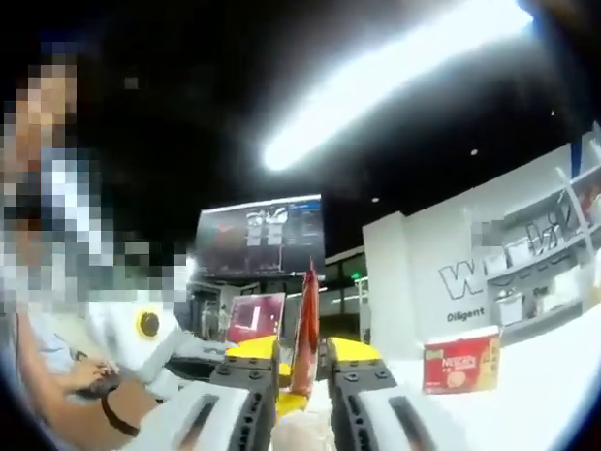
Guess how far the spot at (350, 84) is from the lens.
Roughly 48.7in from the viewpoint.
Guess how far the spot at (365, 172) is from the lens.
Roughly 91.7in from the viewpoint.
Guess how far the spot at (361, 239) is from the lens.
Roughly 138.4in from the viewpoint.
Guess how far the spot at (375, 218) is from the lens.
Roughly 119.0in from the viewpoint.
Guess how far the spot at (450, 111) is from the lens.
Roughly 55.6in from the viewpoint.
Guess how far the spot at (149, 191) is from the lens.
Roughly 99.0in from the viewpoint.
